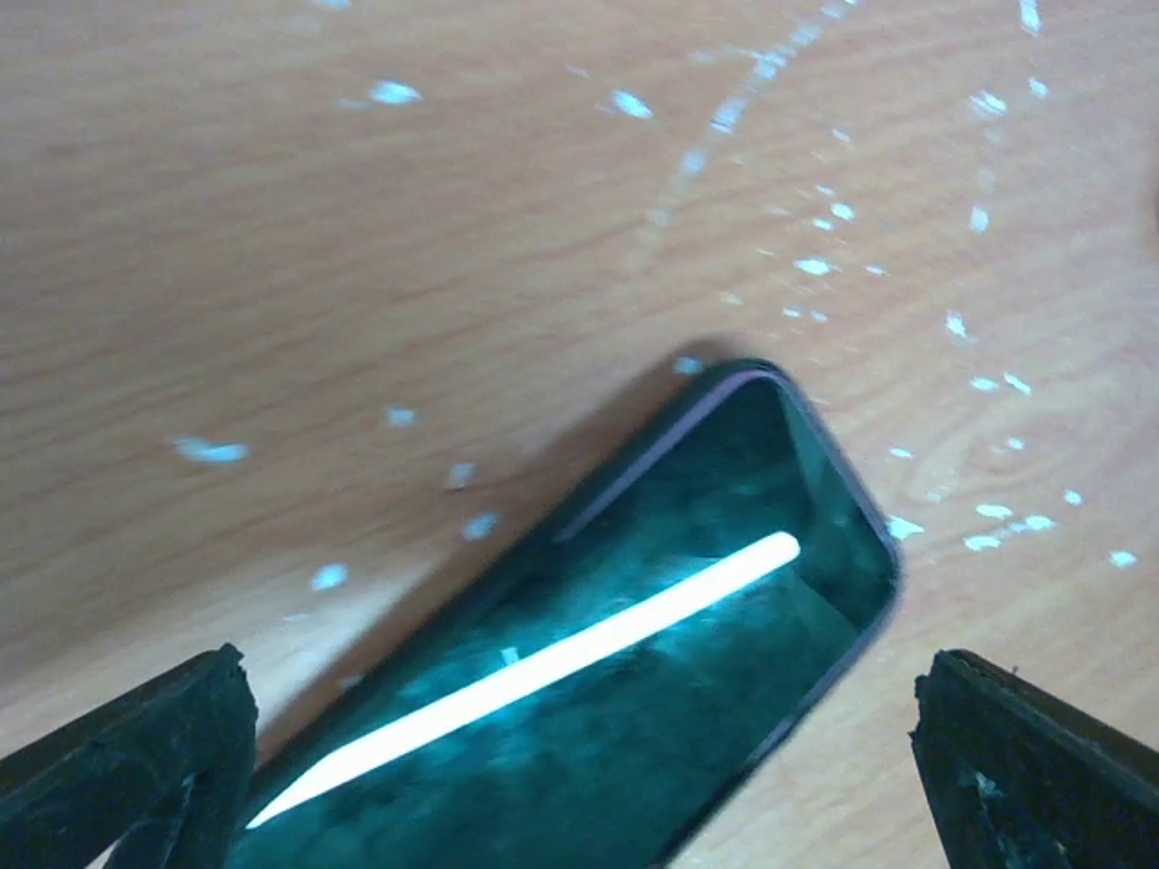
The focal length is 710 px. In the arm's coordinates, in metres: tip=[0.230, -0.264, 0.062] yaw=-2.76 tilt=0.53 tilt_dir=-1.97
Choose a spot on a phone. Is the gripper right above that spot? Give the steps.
Phone: at (582, 706)
Spot straight below the gripper: (494, 601)
Gap right in the image ≈ 0.017 m
Gap up in the image ≈ -0.024 m
Image right, in the arm's axes = (cos(yaw), sin(yaw)) = (cos(-2.76), sin(-2.76)) = (-0.928, -0.372)
Image up, in the arm's axes = (-sin(yaw), cos(yaw)) = (0.372, -0.928)
Move = gap right × image right + gap up × image up = 0.017 × (-0.928, -0.372) + (-0.024) × (0.372, -0.928) = (-0.025, 0.016) m
New position = tip + move = (0.230, -0.264) + (-0.025, 0.016) = (0.205, -0.248) m
Distance to move = √((-0.025)² + 0.016²) = 0.030 m
Lined up (within 0.02 m)? 0.030 ≥ 0.02, so no
